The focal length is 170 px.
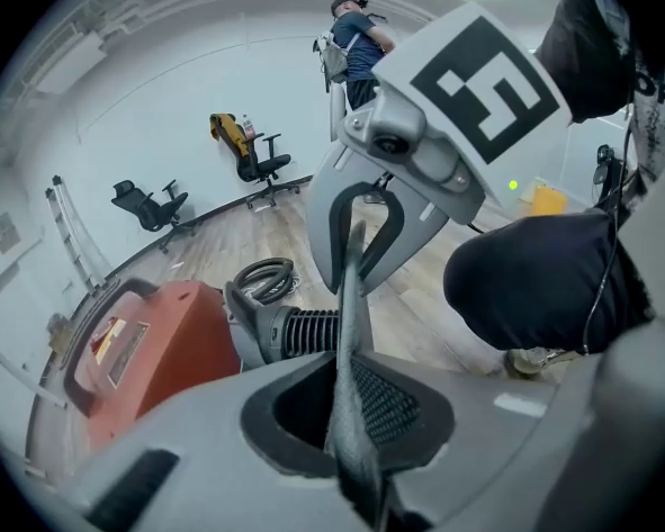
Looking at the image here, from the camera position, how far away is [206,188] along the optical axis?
76.55 inches

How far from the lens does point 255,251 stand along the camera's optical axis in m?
1.085

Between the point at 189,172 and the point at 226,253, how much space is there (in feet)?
5.642

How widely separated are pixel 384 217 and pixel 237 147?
1.756 m

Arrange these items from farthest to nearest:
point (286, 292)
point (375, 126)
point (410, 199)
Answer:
1. point (286, 292)
2. point (410, 199)
3. point (375, 126)

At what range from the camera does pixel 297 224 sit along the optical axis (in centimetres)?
128.1

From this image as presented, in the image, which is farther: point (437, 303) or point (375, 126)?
point (437, 303)

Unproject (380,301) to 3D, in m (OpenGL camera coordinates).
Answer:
(0.184, -0.137, -0.624)

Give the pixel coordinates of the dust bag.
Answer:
(348, 313)

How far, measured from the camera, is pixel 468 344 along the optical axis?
0.421m

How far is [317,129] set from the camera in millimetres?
2119

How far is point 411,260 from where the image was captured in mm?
767

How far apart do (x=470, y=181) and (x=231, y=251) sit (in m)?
1.374

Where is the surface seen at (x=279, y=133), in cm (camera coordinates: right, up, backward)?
(-73.2, 183.4, -196.2)

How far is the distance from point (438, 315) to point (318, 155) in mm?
2652

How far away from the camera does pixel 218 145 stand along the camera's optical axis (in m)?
1.731

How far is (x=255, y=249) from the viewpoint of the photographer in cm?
110.8

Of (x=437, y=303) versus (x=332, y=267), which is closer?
(x=332, y=267)
